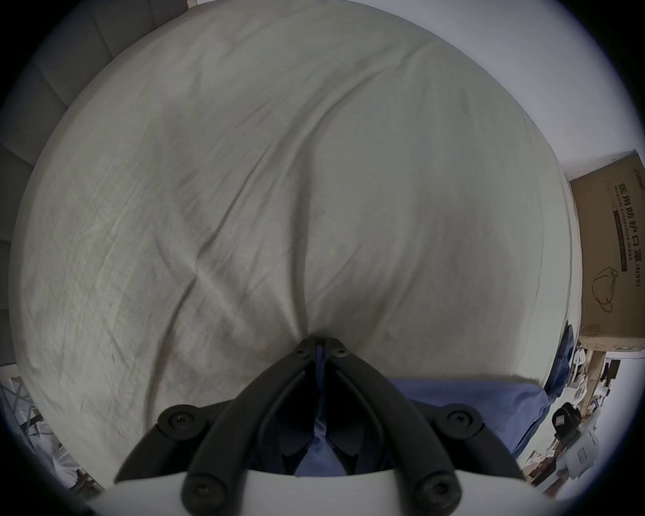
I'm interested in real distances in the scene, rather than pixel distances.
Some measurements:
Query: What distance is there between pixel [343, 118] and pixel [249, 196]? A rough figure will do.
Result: Approx. 7 cm.
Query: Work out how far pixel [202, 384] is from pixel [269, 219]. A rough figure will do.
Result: Approx. 9 cm.
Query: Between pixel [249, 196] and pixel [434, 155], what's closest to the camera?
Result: Pixel [249, 196].
